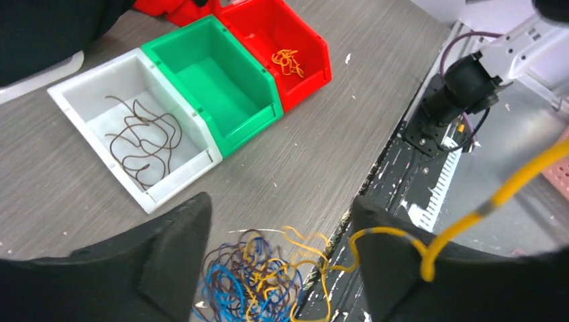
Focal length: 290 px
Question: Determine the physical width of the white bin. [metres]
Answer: 0.119 m

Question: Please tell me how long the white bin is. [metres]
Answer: 0.185 m

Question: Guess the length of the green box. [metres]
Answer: 0.184 m

